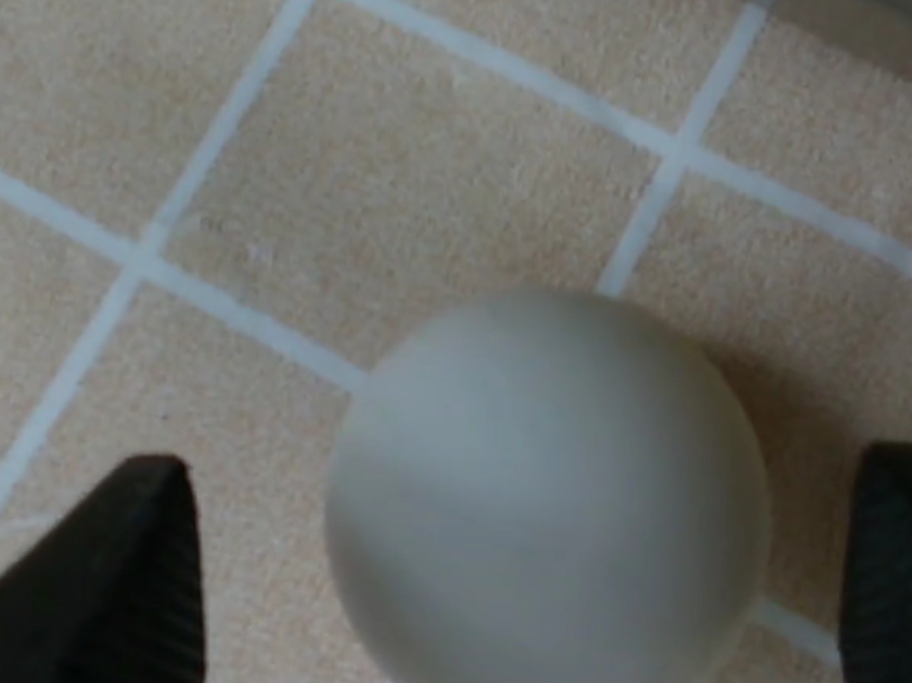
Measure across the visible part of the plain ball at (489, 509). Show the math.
Physical size ≈ 3.8 cm
Opposite edges: (326, 509), (768, 509)
Size in pixels = 768 - 326 = 442 px
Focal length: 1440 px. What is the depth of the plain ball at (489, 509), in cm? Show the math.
Depth = focal length × physical size / size in pixels = 1440 × 3.8 / 442 = 12.4 cm
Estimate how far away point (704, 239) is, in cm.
15.7
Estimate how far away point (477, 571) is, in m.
0.115
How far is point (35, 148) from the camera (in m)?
0.166
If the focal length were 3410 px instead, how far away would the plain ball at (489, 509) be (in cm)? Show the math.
Depth = focal length × physical size / size in pixels = 3410 × 3.8 / 442 = 29.3 cm
